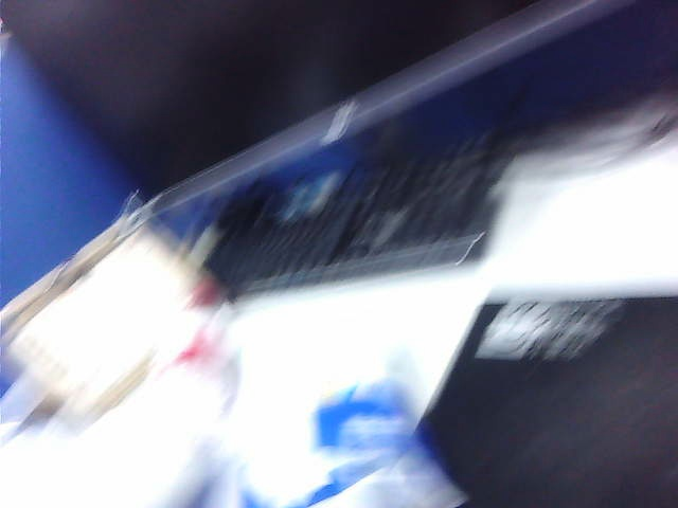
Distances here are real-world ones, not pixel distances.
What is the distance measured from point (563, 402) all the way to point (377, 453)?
0.364 feet

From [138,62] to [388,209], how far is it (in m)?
0.299

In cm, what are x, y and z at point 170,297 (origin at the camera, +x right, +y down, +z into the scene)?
(-21.0, 5.5, 57.9)

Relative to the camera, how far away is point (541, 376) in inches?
11.45

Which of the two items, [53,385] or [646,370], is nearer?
[646,370]

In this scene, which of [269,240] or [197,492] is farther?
[269,240]

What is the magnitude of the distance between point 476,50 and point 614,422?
30.2cm

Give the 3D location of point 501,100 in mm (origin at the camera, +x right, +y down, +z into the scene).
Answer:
(162, -158, 500)

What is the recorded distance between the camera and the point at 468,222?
0.405m

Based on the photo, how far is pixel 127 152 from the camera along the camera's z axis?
1.912 ft

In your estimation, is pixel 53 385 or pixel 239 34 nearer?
pixel 239 34

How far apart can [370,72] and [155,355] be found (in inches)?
15.58

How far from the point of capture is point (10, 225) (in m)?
0.715

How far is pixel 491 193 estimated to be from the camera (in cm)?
44.1

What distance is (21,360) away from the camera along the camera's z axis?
52.2 cm

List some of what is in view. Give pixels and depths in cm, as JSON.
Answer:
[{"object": "dispenser", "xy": [360, 434], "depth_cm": 25.1}]

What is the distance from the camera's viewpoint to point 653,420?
0.776 ft

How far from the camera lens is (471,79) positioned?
1.618 ft
